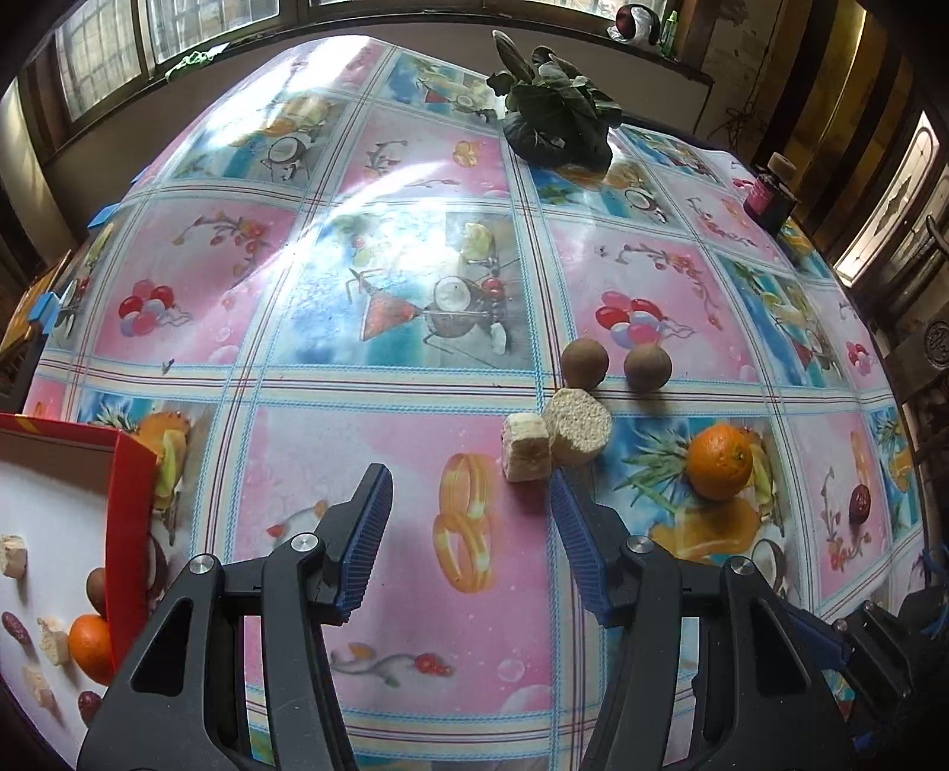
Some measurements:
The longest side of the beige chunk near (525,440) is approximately 1 inch.
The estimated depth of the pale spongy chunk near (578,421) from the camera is 5 inches.
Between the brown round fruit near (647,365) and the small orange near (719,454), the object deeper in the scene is the brown round fruit.
